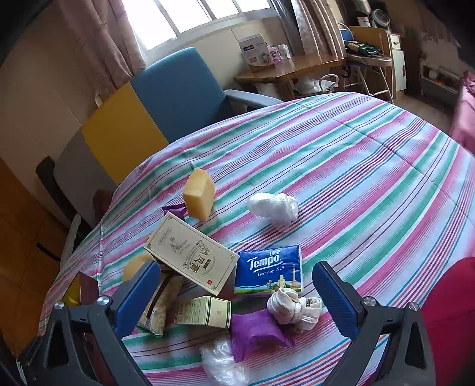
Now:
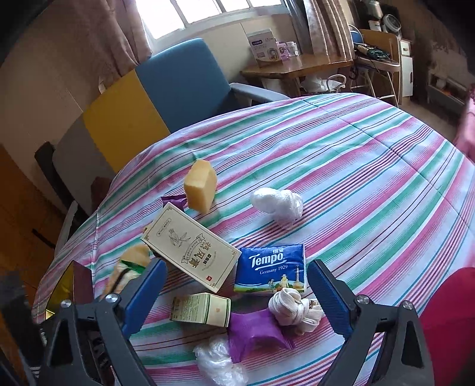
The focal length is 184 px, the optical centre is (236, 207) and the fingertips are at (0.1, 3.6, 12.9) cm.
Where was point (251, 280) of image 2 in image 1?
[250, 282]
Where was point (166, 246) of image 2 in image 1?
[168, 253]
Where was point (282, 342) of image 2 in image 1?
[282, 341]
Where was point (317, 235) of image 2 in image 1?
[313, 235]
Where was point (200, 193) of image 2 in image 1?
[198, 202]
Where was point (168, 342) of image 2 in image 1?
[175, 346]
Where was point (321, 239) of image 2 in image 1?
[317, 239]
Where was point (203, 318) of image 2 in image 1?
[205, 320]
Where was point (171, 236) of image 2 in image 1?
[172, 244]
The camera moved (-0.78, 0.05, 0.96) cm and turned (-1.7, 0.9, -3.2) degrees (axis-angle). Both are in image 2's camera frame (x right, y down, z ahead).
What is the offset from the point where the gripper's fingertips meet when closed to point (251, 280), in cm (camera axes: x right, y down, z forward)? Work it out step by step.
Same point in image 1: (250, 282)
Lens distortion: small
Without the rotation = (250, 282) rotated by (1.7, -0.9, 3.2) degrees = (243, 276)
Disparity in x = 243 − 251 = -8 px, too small to triangulate
Depth ≈ 17.9 cm
Right of the camera ≈ 1.6 cm
Down from the camera ≈ 7.5 cm
Offset = (right, down, depth) − fingertips = (1.6, 7.5, 17.9) − (0.1, 3.6, 12.9) = (1.5, 3.9, 5.0) cm
Would closing now pinch that exact spot? no
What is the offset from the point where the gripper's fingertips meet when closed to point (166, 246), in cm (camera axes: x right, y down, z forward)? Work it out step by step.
Same point in image 1: (168, 253)
Lens distortion: small
Without the rotation = (168, 253) rotated by (1.7, -0.9, 3.2) degrees = (163, 244)
Disparity in x = 163 − 166 = -3 px, too small to triangulate
Depth ≈ 17.6 cm
Right of the camera ≈ -7.1 cm
Down from the camera ≈ 4.0 cm
Offset = (right, down, depth) − fingertips = (-7.1, 4.0, 17.6) − (0.1, 3.6, 12.9) = (-7.2, 0.4, 4.7) cm
Would closing now pinch that exact spot? no
